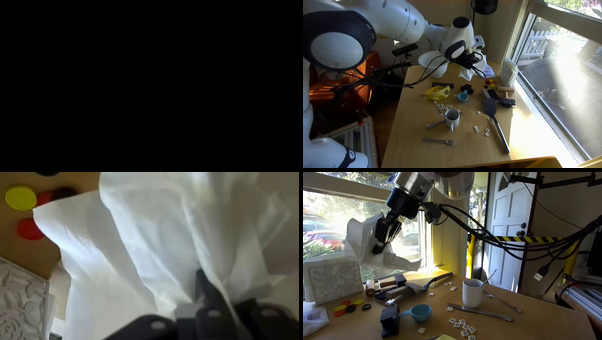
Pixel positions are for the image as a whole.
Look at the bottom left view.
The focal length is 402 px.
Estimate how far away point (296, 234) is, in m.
0.16
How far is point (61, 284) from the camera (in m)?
0.56
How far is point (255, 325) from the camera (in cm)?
12.3
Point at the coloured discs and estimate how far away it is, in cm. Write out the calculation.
Location: (20, 197)
Opposite edges: (5, 198), (36, 198)
Size in the image = 36 − 5 = 31 px
Physical size ≈ 3.3 cm
Depth = focal length × physical size / size in the image = 402 × 3.3 / 31 = 42.8 cm
